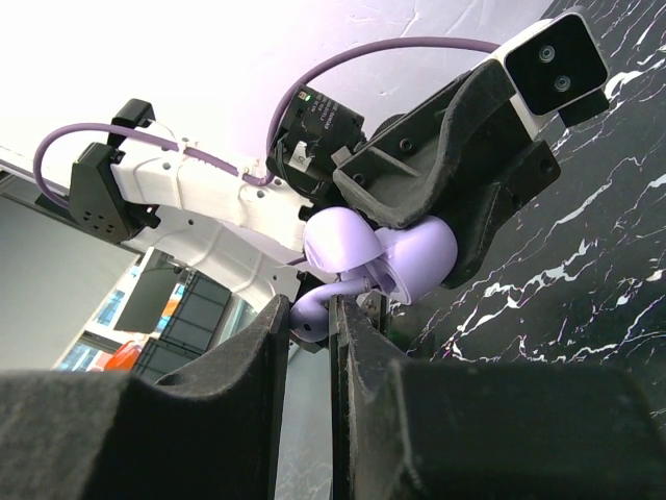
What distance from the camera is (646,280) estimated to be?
237 mm

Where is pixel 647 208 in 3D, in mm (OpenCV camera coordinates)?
(200, -29, 258)

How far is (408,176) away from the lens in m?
0.178

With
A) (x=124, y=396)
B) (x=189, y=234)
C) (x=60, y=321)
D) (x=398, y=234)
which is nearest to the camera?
(x=124, y=396)

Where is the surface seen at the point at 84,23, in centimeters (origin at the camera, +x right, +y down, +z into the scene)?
(-40.1, -37.1, 65.2)

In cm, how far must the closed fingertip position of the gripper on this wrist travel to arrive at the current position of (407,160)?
9.8

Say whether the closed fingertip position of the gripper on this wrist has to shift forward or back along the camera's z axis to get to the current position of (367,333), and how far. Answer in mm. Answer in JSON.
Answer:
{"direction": "back", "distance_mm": 49}

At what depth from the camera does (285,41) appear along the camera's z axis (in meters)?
0.625

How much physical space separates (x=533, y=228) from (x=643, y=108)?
0.116 meters

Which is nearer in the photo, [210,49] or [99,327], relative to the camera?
[210,49]

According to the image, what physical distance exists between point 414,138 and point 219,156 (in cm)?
21.4

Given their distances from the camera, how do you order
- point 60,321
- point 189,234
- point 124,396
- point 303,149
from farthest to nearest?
point 60,321, point 189,234, point 303,149, point 124,396

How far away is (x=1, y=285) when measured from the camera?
2.668 m

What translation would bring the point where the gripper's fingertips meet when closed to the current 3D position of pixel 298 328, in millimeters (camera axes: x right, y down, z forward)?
(-5, 10, -2)

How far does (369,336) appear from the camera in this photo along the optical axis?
0.099 m

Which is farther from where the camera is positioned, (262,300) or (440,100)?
(262,300)

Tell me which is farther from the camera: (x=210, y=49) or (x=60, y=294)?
(x=60, y=294)

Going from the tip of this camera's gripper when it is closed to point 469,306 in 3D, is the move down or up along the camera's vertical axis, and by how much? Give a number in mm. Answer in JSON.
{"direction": "down", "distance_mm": 35}

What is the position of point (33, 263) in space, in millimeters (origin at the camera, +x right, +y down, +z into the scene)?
(-2099, 64, 2835)

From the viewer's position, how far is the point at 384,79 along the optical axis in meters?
0.635

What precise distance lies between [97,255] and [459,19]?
3170 mm

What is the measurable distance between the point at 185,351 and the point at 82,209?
2292mm

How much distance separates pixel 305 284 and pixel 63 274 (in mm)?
2987

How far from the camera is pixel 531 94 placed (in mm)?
229

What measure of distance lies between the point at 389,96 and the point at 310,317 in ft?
1.909

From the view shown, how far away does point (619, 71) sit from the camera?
33.9 cm

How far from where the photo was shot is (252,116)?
0.717m
